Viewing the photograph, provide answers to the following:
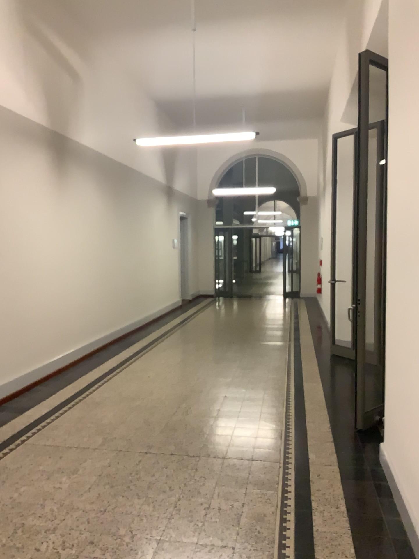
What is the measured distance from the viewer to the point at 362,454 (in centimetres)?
342

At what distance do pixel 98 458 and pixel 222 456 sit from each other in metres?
0.90

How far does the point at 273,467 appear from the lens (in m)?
3.24

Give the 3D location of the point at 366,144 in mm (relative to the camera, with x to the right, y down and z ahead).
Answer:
(1274, -1041, 3754)

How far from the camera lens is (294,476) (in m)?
3.10

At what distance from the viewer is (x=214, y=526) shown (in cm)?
258

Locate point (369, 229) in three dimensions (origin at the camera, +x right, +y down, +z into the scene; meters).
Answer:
(1.29, -0.36, 3.76)

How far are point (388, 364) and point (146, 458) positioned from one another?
1823mm

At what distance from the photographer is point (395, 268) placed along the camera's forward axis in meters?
3.04

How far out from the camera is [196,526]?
8.47ft

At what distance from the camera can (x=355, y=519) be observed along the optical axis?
8.59 ft

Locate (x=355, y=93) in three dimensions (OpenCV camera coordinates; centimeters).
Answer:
(122, -149, 387)

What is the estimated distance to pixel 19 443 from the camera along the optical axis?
144 inches

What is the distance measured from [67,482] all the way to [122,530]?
0.67 m

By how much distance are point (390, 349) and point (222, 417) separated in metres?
1.74

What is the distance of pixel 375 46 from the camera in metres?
3.83
